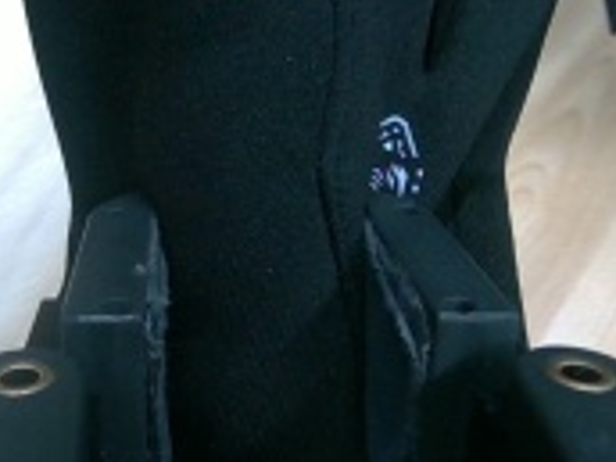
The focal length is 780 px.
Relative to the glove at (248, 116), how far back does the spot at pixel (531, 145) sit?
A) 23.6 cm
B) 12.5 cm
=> A
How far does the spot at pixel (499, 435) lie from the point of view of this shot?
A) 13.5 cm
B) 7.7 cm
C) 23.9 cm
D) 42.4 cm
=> B
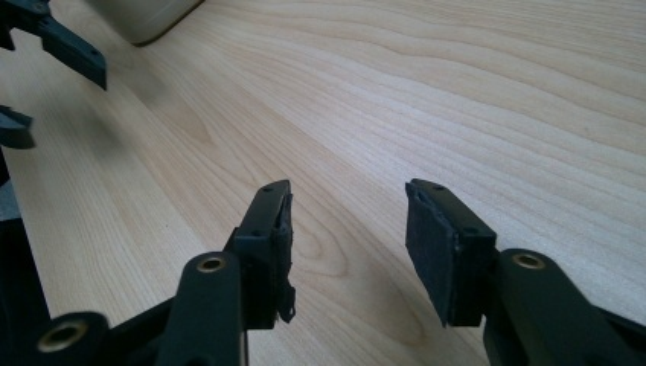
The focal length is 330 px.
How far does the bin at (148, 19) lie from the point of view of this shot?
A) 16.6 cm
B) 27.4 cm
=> B
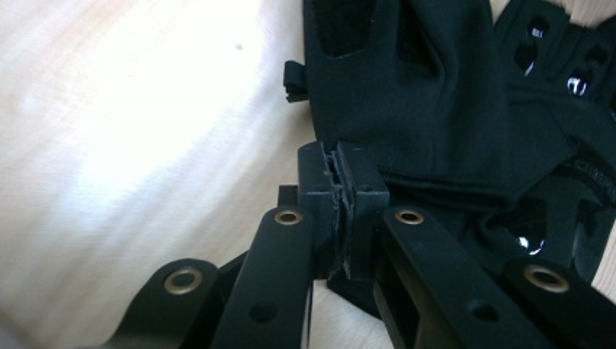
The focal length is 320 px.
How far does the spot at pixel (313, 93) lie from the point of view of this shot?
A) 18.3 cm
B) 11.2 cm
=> B
